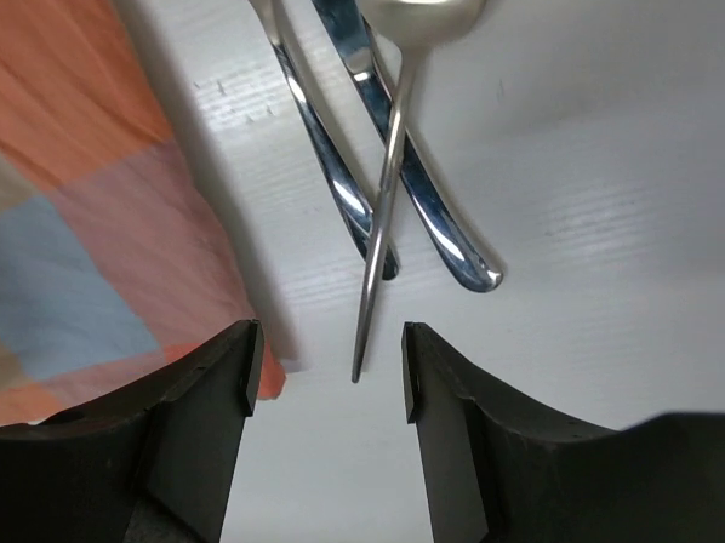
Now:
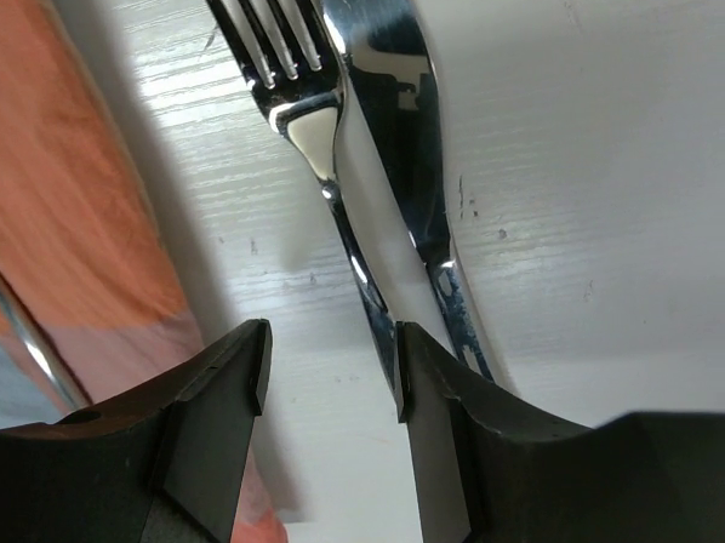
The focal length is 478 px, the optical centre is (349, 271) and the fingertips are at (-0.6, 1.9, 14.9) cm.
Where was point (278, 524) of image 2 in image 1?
[279, 367]
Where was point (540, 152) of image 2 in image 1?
out of view
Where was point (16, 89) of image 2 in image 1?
out of view
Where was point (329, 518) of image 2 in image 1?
[323, 366]
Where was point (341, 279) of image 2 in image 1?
[290, 109]
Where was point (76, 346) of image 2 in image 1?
[96, 190]
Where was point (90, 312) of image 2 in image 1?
[102, 147]
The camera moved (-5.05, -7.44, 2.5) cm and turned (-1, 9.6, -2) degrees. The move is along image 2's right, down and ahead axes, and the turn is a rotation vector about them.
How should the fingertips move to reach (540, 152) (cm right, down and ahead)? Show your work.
In image 1: out of view, so can't triangulate
Estimated depth: about 13.7 cm
Right of the camera = (x - centre x) * depth / focal length = (540 - 349) * 13.7 / 478 = 5.5 cm
Down from the camera = (y - centre y) * depth / focal length = (152 - 271) * 13.7 / 478 = -3.4 cm
From the fingertips = (right, down, depth) - fingertips = (5.5, -3.4, 13.7) - (-0.6, 1.9, 14.9) = (6.1, -5.3, -1.2) cm
Is that point where the fingertips would close? no
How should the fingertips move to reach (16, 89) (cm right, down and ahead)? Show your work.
In image 1: out of view, so can't triangulate
Estimated depth: about 13.2 cm
Right of the camera = (x - centre x) * depth / focal length = (16 - 349) * 13.2 / 478 = -9.2 cm
Down from the camera = (y - centre y) * depth / focal length = (89 - 271) * 13.2 / 478 = -5.0 cm
From the fingertips = (right, down, depth) - fingertips = (-9.2, -5.0, 13.2) - (-0.6, 1.9, 14.9) = (-8.6, -6.9, -1.7) cm
Is that point where the fingertips would close? no
